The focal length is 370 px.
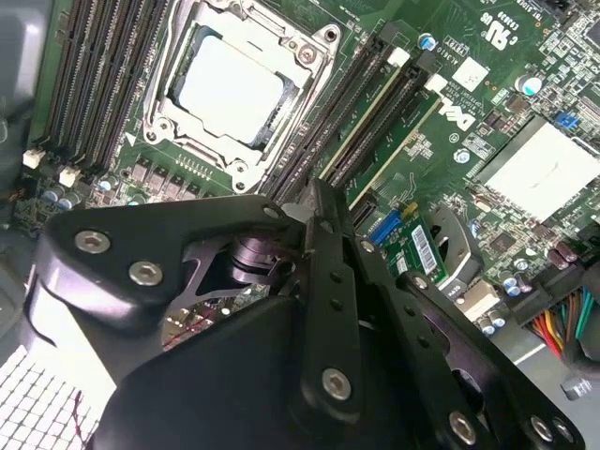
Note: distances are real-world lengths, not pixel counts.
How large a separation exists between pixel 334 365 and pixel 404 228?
0.147m

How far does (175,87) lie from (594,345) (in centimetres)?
26.3

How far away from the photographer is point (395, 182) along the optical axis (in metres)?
0.212

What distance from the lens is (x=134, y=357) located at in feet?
0.229

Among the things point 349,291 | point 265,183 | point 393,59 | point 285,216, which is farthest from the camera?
point 265,183

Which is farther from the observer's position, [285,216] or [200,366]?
[285,216]

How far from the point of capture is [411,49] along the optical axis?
17.4 centimetres

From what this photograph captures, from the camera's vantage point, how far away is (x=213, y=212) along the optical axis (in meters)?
0.103

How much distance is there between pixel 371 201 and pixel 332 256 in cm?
11.1

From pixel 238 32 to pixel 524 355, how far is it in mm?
257

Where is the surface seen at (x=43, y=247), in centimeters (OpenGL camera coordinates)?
(-4.8, -0.5, -6.9)

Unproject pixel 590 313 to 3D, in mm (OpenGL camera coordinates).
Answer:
(166, -52, -209)

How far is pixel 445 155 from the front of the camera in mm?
201

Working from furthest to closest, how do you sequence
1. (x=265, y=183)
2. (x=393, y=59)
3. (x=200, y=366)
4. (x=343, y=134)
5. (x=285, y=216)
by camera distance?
(x=265, y=183)
(x=343, y=134)
(x=393, y=59)
(x=285, y=216)
(x=200, y=366)

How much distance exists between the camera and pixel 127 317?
0.068 metres

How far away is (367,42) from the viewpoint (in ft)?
0.569

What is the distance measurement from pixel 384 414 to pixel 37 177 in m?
0.246

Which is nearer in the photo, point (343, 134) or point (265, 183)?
point (343, 134)

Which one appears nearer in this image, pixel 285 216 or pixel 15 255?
pixel 285 216

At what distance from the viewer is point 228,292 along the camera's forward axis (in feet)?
0.361

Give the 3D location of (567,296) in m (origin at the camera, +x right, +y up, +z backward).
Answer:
(0.160, -0.044, -0.218)

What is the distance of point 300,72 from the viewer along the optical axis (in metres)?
0.178

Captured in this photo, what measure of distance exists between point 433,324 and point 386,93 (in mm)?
118
